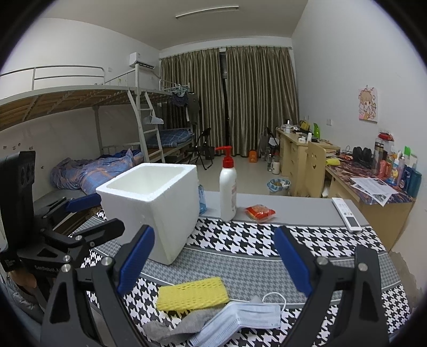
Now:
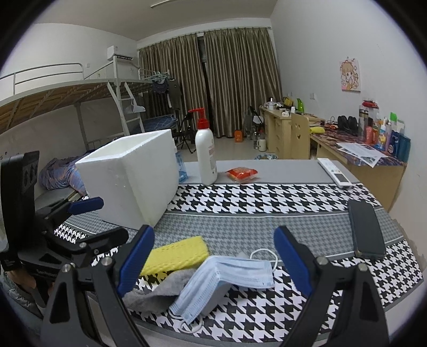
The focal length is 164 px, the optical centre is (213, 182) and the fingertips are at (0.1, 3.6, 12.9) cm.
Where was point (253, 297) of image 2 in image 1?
[262, 333]
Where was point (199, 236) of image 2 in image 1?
[218, 276]
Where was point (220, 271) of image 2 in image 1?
[240, 317]
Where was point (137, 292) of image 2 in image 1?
[159, 325]
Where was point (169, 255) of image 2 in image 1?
[190, 294]
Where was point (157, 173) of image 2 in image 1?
[181, 211]
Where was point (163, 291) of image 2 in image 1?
[188, 329]
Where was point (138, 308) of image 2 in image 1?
[162, 340]
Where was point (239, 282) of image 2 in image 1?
[253, 325]
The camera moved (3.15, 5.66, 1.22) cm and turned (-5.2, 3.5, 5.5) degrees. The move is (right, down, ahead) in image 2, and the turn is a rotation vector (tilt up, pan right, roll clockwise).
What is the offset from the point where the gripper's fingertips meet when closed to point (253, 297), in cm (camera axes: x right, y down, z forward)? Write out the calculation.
Same point in image 1: (262, 333)
Lens distortion: too large to triangulate
Estimated depth ≈ 17.0 cm
Right of the camera ≈ 5.2 cm
Down from the camera ≈ 15.0 cm
Offset = (right, down, depth) − fingertips = (5.2, 15.0, 17.0) − (0.1, 3.6, 12.9) = (5.1, 11.4, 4.1) cm
Between the fingers? no
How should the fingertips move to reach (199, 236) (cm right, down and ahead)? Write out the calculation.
Same point in image 1: (218, 276)
Lens distortion: too large to triangulate
Estimated depth ≈ 26.1 cm
Right of the camera ≈ -2.3 cm
Down from the camera ≈ 9.0 cm
Offset = (right, down, depth) − fingertips = (-2.3, 9.0, 26.1) − (0.1, 3.6, 12.9) = (-2.4, 5.4, 13.2) cm
Between the fingers? no
